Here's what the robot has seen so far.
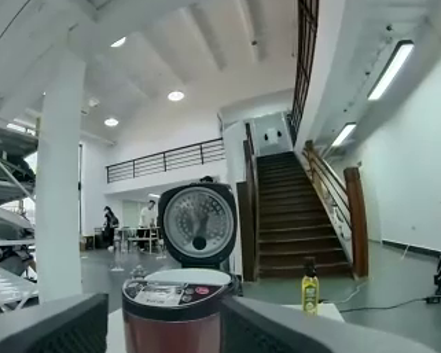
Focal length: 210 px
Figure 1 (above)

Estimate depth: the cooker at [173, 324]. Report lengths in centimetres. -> about 29.8 cm
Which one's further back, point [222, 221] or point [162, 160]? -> point [162, 160]
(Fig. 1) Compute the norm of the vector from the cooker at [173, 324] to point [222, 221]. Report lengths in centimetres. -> about 38.6 cm
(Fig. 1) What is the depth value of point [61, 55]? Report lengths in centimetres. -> about 132.5 cm
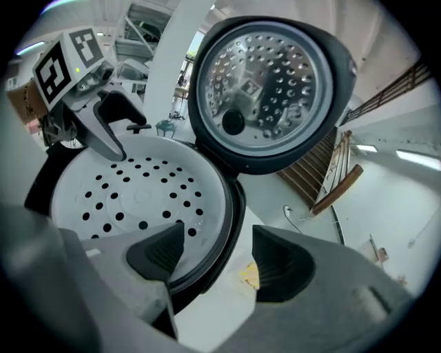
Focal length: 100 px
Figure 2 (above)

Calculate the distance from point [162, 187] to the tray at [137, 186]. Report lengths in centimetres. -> about 3.9 cm
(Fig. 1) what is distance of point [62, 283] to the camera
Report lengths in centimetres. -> about 102.2 cm
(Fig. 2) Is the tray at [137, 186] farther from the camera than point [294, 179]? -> no
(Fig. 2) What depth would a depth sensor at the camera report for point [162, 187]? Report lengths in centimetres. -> about 14.0 cm
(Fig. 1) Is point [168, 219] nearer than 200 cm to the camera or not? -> yes
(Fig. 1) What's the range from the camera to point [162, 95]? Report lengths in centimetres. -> about 703.4 cm
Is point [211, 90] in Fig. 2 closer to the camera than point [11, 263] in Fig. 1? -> yes
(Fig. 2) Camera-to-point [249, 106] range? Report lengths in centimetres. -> about 14.8 cm
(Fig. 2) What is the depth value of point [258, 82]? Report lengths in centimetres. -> about 12.2 cm
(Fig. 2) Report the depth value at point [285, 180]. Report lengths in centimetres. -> about 201.9 cm
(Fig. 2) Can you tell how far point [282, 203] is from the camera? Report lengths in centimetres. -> about 144.4 cm
